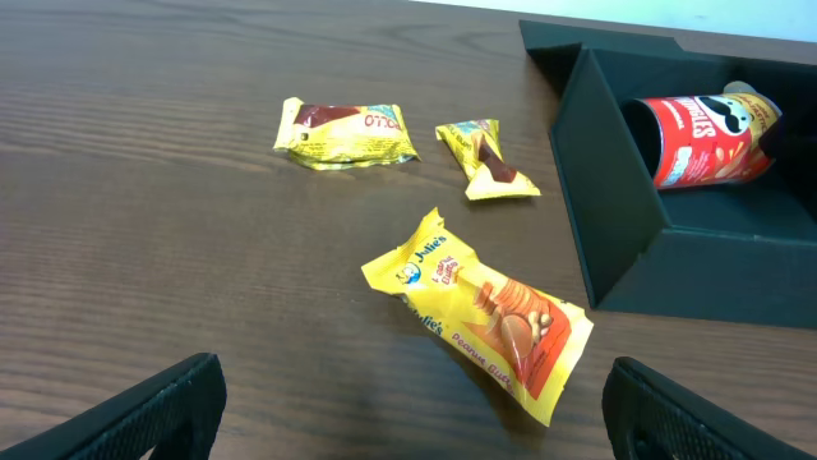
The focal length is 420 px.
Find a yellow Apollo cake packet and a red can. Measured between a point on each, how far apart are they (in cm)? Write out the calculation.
Yellow Apollo cake packet: pixel (333, 136), depth ≈ 29.9 cm
Red can: pixel (696, 132), depth ≈ 27.1 cm
Offset in the image plane ≈ 24.4 cm
Depth offset = 29.9 - 27.1 = 2.8 cm
Straight-line distance = √(offset in the image plane² + depth offset²) = √(24.4² + 2.8²) = 24.6 cm
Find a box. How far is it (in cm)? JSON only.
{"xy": [696, 253], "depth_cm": 20.3}
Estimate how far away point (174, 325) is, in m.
0.227
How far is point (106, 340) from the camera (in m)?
0.218
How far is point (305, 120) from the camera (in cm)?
29.5
